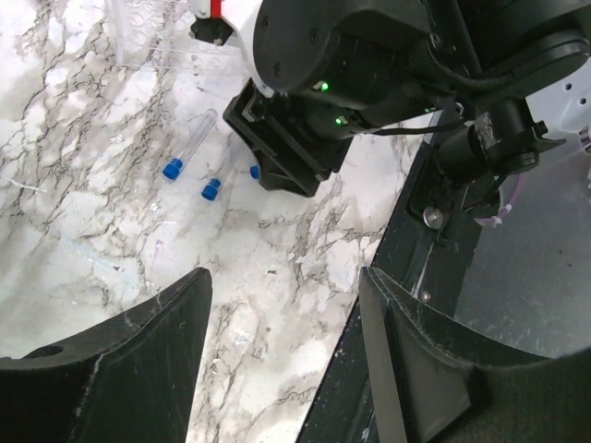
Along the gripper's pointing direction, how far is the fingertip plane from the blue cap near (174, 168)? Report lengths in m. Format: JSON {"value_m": 0.188}
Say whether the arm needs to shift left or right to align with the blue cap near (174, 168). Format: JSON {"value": "left"}
